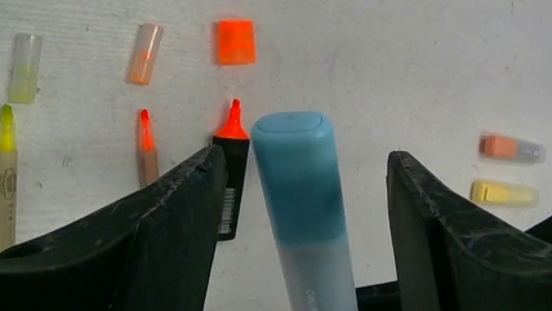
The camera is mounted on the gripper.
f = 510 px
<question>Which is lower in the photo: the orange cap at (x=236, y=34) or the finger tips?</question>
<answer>In the photo, the finger tips appear lower than the orange cap at (x=236, y=34).</answer>
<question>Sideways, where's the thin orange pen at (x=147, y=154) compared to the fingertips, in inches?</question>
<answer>Probably 4.2 in to the left.</answer>
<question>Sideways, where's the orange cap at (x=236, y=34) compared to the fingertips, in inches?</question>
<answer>Probably 2.2 in to the left.</answer>
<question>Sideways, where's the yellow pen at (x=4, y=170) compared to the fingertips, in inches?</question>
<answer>Probably 6.7 in to the left.</answer>
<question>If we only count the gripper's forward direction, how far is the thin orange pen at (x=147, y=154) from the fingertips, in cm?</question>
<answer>About 9.8 cm, forward only.</answer>
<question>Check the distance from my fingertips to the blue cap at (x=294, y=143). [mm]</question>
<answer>8 mm away.</answer>
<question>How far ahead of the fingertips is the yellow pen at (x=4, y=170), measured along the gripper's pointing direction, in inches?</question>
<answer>2.5 in in the pointing direction.</answer>
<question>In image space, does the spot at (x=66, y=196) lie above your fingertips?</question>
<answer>No.</answer>
